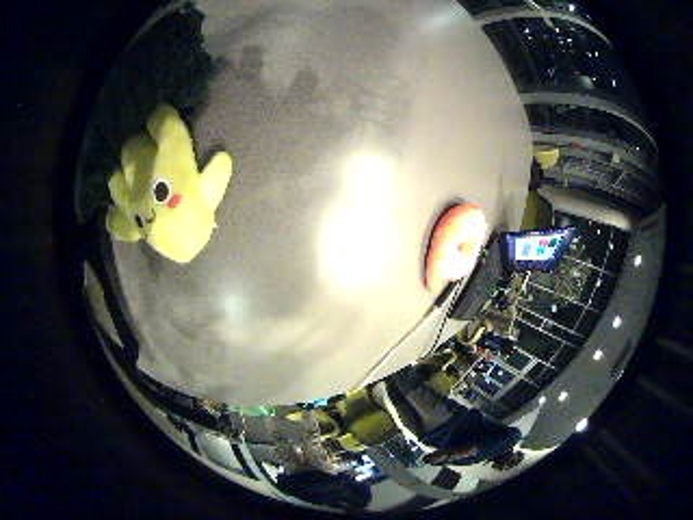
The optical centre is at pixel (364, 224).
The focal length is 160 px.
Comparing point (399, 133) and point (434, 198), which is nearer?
point (399, 133)

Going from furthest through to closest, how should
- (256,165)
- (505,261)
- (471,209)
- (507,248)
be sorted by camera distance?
(505,261), (507,248), (471,209), (256,165)

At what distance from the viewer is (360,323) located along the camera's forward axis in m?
0.192

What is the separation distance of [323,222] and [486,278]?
0.507 m

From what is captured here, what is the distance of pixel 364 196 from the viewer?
15.3 cm

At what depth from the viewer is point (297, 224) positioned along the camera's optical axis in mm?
127

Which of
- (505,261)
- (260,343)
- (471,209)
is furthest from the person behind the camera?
(505,261)

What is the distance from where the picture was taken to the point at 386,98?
13.9cm

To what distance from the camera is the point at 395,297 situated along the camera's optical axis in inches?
8.43

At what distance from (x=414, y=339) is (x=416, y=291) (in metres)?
0.156

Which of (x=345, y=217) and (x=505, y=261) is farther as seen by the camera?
(x=505, y=261)

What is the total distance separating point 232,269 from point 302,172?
0.100 m

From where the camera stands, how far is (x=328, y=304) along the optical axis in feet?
0.522

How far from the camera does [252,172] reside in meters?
0.100

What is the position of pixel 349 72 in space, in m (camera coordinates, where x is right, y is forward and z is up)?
(-0.016, 0.114, 0.129)

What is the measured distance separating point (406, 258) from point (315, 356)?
0.597 ft

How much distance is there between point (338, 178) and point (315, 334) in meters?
0.177

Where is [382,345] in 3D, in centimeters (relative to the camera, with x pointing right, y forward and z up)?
(2.5, 23.4, -22.5)

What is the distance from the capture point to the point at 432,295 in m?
0.272

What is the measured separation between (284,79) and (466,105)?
263 millimetres

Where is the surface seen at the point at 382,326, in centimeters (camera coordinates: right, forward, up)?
(2.2, 21.7, -16.7)

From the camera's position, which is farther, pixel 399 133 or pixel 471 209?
pixel 471 209

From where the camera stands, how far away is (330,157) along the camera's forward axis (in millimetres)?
128
